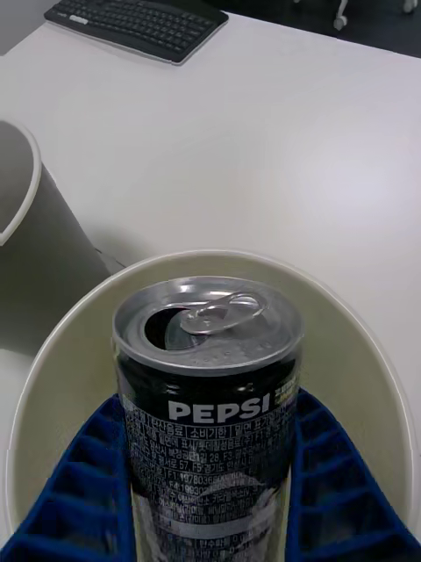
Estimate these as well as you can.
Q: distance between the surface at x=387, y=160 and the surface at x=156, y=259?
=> 44.8 cm
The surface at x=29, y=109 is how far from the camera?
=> 68.9 cm
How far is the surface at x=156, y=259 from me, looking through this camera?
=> 22.3 cm
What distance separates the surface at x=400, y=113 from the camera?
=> 54.4 cm
